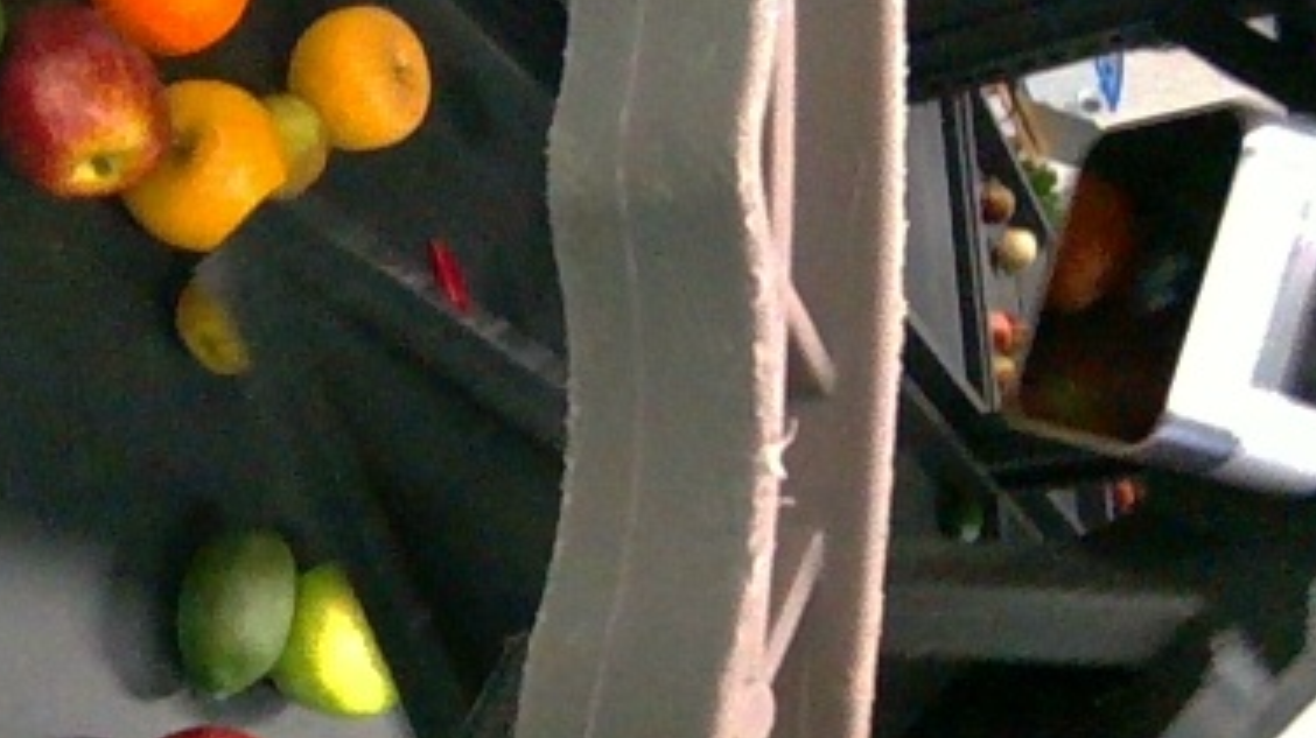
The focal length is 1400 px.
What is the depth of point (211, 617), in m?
0.65
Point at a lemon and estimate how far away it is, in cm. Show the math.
Pixel: (330, 673)
Edges: (297, 593), (346, 716)
Span in pixels = √((346 − 297)² + (716 − 593)²) = 132 px
Physical span ≈ 6.7 cm
Depth = focal length × physical span / span in pixels = 1400 × 6.7 / 132 = 71.1 cm
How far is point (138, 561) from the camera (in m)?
0.65
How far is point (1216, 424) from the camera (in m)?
0.15
